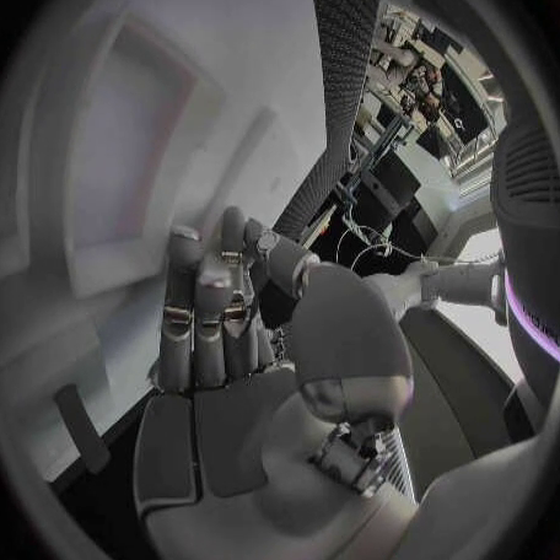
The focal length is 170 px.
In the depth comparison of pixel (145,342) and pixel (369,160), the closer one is pixel (145,342).
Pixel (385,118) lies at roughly 91.6 centimeters from the camera.
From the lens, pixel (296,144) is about 13.3 centimeters away.
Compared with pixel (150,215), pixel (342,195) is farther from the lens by 104.6 centimeters.
